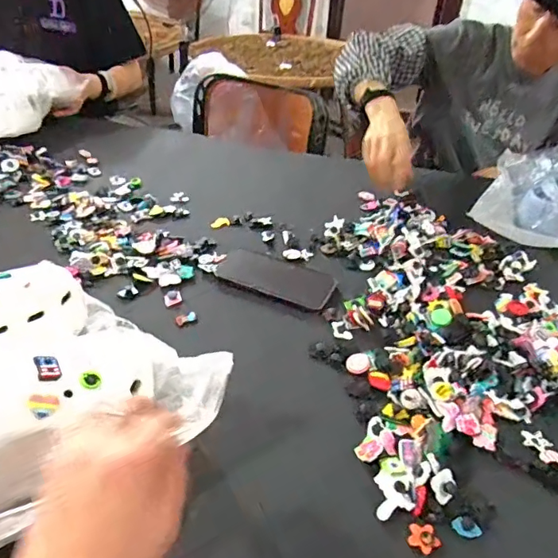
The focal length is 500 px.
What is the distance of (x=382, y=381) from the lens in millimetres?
553

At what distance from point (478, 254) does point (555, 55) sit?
54.0 cm

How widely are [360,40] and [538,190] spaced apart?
44.4 cm

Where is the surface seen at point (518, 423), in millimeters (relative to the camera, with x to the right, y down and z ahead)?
(249, 150, 520)

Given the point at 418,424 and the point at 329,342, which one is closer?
the point at 418,424

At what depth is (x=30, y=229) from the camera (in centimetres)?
76.0

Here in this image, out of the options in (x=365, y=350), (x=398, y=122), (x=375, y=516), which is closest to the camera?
(x=375, y=516)

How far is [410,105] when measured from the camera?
1185 millimetres

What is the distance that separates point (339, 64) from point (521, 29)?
0.36 metres

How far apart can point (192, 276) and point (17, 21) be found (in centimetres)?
94.4

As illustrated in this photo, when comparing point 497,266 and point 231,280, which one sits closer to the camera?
point 231,280

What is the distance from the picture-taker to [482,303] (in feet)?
2.26

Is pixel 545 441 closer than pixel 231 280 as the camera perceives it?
Yes

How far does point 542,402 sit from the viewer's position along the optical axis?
535 millimetres

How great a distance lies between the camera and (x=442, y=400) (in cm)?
51.3

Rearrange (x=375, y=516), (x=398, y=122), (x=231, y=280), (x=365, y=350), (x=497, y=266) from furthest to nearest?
(x=398, y=122) > (x=497, y=266) > (x=231, y=280) > (x=365, y=350) > (x=375, y=516)

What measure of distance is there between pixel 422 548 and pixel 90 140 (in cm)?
97.4

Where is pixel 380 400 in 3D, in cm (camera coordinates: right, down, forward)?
(11.0, 13.1, 54.1)

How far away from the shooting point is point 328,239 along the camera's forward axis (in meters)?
0.80

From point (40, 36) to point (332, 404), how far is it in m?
1.19

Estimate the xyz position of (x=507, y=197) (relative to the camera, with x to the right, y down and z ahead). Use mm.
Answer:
(406, -145, 890)

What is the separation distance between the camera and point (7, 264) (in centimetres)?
68.6

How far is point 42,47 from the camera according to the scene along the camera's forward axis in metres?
1.24
